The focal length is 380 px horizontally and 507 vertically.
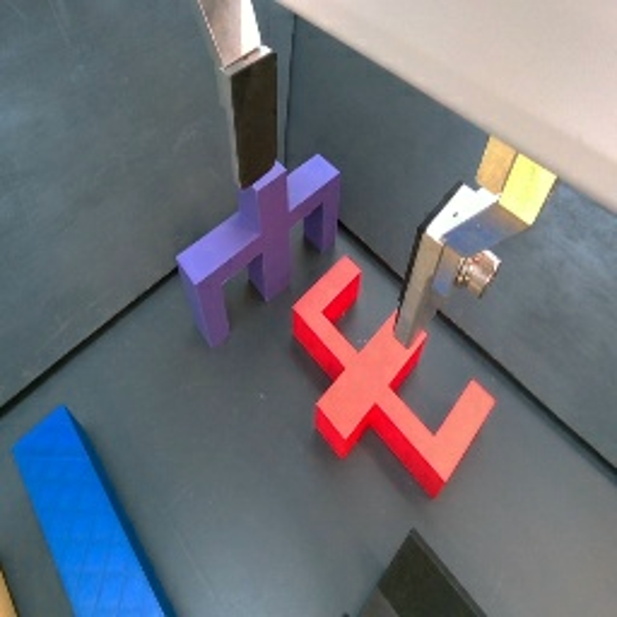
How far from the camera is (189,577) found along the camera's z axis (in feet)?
0.837

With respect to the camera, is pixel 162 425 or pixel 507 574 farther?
pixel 162 425

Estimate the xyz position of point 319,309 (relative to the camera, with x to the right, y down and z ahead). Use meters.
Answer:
(0.015, -0.001, 0.322)

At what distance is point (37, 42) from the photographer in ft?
1.001

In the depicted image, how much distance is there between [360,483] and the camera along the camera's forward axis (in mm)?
284

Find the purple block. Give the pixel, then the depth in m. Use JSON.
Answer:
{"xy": [259, 249], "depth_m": 0.318}

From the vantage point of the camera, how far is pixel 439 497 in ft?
0.914

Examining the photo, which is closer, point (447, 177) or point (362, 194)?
point (447, 177)

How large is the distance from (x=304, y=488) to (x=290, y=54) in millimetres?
352

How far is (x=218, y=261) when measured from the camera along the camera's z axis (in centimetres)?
29.6

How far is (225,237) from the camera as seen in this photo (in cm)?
30.8

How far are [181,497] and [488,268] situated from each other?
246 millimetres

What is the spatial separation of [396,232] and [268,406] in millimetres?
177

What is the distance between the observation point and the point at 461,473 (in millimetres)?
287

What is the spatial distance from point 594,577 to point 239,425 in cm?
26.2

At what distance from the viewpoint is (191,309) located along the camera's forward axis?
0.334 meters

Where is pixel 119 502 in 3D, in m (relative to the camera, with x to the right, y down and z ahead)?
(-0.131, 0.103, 0.269)
